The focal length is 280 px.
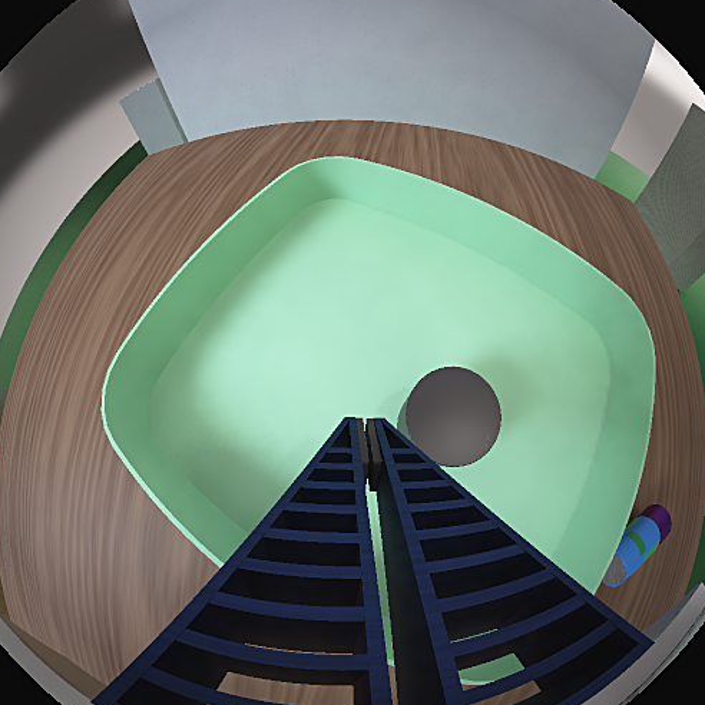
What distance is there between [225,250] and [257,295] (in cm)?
3.9

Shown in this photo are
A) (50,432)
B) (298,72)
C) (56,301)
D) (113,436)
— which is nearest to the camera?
(113,436)

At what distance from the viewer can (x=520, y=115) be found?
11.93 inches

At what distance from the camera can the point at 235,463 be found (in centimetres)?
13.9

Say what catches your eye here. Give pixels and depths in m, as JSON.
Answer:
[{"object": "cylinder", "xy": [452, 416], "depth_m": 0.111}, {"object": "tray", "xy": [357, 338], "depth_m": 0.164}]

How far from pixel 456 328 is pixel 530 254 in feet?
0.268

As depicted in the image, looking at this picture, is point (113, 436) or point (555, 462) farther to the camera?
point (555, 462)

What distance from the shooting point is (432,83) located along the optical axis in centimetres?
30.3

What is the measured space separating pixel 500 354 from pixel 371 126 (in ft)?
1.102

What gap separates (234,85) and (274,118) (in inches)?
4.61

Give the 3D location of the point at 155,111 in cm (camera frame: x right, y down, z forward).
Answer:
(-83.7, -105.8, 65.3)

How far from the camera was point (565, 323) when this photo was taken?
0.532ft

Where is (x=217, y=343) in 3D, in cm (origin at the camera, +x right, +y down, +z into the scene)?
(-8.9, -0.6, 16.8)

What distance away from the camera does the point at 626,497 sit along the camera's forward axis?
82 mm

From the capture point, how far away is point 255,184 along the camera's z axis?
9.50 inches

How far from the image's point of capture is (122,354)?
0.125 m

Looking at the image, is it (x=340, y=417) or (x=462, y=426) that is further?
(x=340, y=417)

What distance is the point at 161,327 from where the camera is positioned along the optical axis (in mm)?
146
